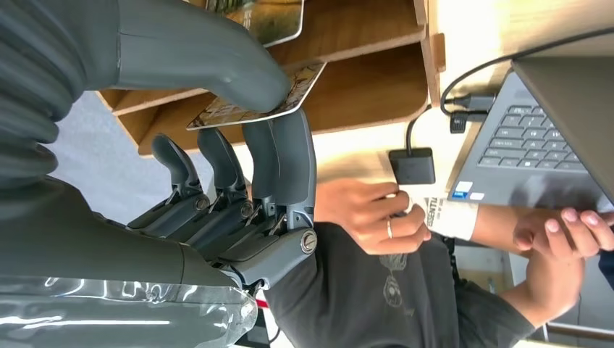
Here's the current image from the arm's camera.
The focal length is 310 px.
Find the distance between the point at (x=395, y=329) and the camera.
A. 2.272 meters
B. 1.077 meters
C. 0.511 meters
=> C. 0.511 meters
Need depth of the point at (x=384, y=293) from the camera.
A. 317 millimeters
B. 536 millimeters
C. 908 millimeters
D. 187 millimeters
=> B. 536 millimeters
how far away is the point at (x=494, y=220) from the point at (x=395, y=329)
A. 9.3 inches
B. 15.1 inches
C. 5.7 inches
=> A. 9.3 inches
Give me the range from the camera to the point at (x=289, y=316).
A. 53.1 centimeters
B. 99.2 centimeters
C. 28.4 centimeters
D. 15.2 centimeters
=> A. 53.1 centimeters
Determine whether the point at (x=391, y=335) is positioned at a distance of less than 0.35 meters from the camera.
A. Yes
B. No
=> B. No
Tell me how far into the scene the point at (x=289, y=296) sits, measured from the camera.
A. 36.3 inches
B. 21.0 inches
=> B. 21.0 inches
